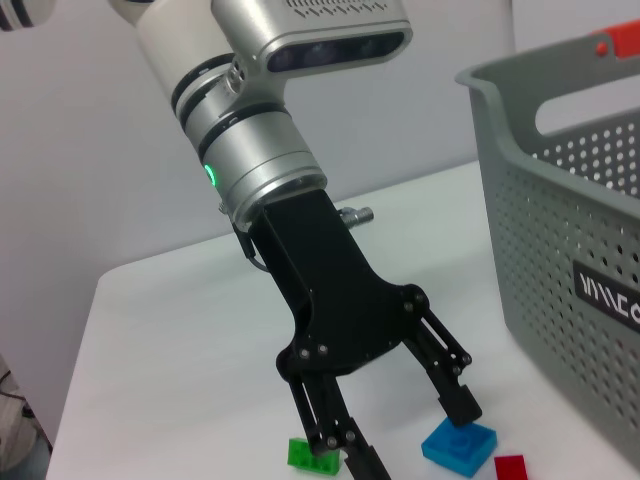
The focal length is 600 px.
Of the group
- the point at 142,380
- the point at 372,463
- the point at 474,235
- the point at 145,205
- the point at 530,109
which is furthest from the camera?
the point at 145,205

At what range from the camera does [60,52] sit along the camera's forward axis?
65.8 centimetres

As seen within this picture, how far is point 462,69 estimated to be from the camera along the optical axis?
76.9 cm

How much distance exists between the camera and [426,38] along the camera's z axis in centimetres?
74.5

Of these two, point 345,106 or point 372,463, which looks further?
point 345,106

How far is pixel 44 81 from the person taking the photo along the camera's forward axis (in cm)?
66.5

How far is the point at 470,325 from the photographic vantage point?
1.553 feet

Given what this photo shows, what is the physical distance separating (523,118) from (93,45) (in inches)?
18.53

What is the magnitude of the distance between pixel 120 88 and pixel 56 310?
0.297m

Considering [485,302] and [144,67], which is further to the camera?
[144,67]

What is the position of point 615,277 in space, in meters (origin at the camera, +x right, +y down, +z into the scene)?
(0.133, 0.016, 0.282)

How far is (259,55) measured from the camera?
0.969 ft

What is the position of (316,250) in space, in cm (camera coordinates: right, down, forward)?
(-0.5, 0.4, 31.8)

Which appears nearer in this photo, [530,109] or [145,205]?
[530,109]

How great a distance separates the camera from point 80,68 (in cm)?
66.8

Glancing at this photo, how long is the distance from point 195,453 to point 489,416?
198 millimetres

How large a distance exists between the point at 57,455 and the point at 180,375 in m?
0.106

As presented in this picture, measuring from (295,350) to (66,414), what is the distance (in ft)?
0.962

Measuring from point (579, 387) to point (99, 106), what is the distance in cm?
57.5

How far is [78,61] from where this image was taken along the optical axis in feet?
2.183

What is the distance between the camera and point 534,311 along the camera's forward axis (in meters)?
0.385

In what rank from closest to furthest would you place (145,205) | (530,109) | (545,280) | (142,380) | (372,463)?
1. (372,463)
2. (545,280)
3. (530,109)
4. (142,380)
5. (145,205)

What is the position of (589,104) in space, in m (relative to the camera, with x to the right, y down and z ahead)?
(0.331, -0.175, 0.768)
